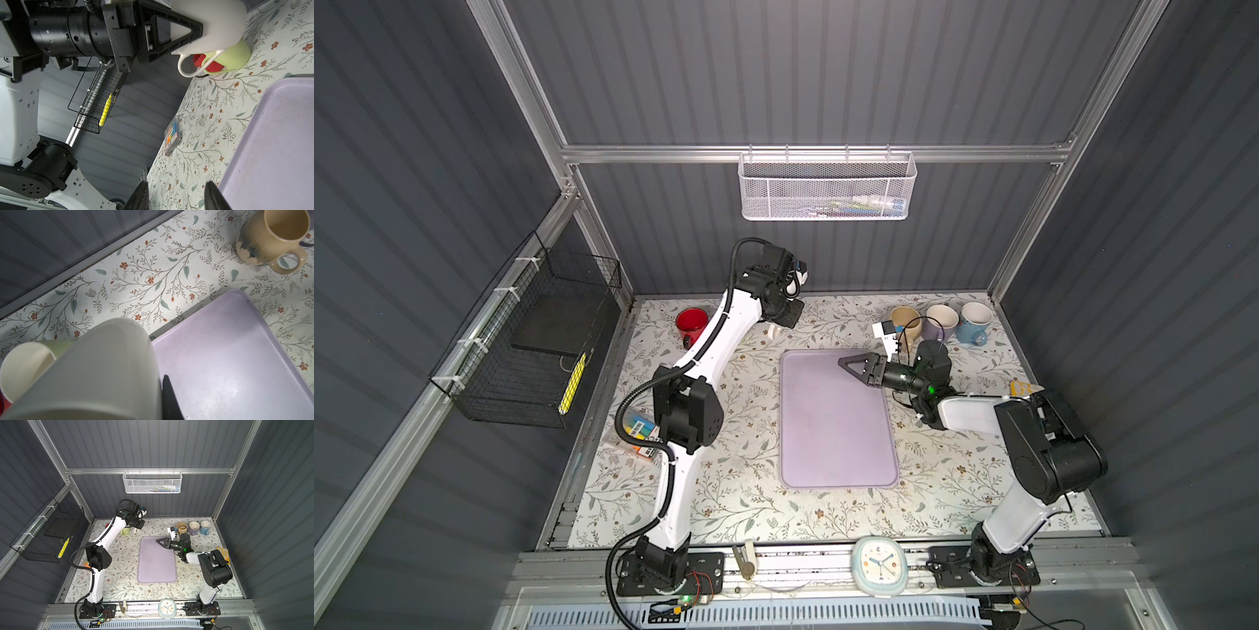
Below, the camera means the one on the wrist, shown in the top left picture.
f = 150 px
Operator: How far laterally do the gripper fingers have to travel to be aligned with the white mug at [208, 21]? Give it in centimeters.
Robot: 4.4 centimeters right
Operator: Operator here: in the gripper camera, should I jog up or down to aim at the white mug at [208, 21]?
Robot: up
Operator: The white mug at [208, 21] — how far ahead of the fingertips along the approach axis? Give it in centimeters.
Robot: 15.2 centimeters
